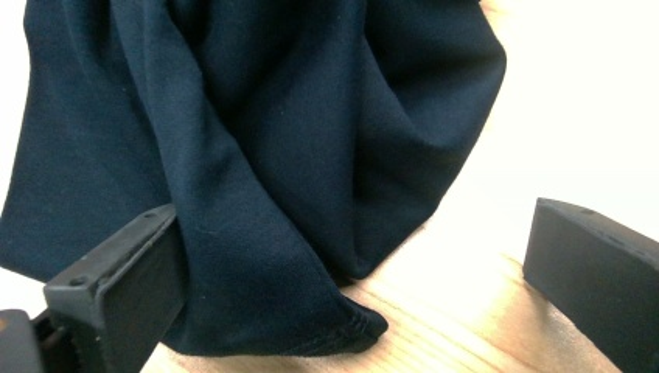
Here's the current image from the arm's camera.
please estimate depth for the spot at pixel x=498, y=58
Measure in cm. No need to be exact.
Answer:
Around 9 cm.
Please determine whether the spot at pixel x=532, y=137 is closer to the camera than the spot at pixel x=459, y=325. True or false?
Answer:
false
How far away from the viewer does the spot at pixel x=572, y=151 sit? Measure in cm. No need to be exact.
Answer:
Roughly 11 cm.
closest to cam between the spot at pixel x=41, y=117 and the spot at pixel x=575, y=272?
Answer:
That would be the spot at pixel x=575, y=272.
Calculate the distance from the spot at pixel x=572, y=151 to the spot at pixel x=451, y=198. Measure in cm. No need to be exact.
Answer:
~4 cm
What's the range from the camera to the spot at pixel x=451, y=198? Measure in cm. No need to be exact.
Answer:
The depth is 10 cm.
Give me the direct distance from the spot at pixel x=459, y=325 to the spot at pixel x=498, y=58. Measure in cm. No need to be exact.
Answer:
Close to 7 cm.
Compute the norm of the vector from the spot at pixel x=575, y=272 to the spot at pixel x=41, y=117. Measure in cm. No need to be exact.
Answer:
About 14 cm.
